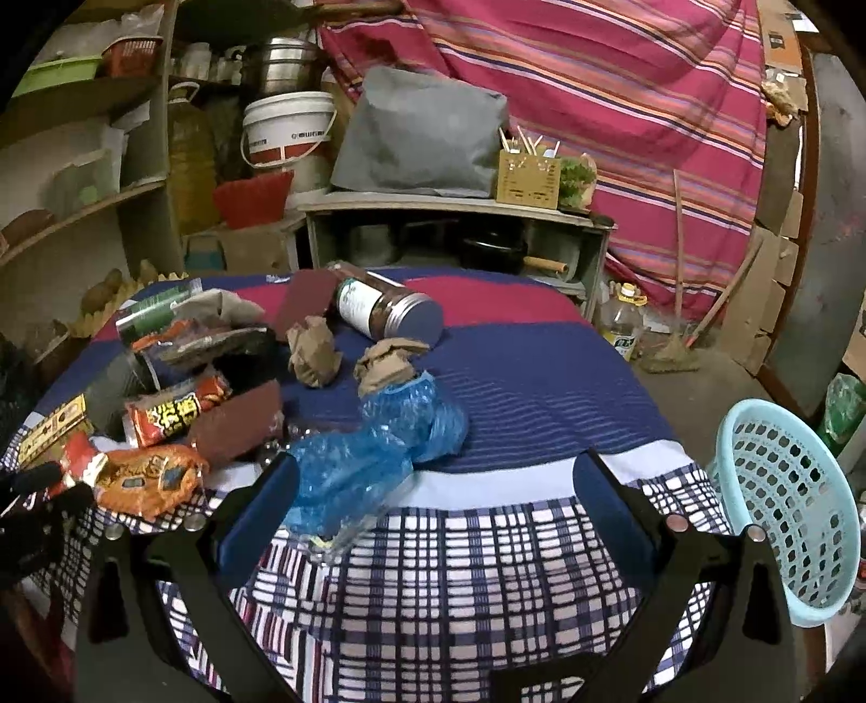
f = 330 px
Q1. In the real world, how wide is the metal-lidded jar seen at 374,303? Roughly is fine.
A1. The width across the metal-lidded jar seen at 374,303 works out to 5 centimeters.

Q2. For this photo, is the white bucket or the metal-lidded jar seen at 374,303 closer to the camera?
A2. Comparing the white bucket and the metal-lidded jar seen at 374,303, the smaller distance from the camera belongs to the metal-lidded jar.

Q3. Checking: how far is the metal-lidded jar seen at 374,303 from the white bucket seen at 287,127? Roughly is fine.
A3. The distance separating the metal-lidded jar seen at 374,303 and the white bucket seen at 287,127 is roughly 83 centimeters.

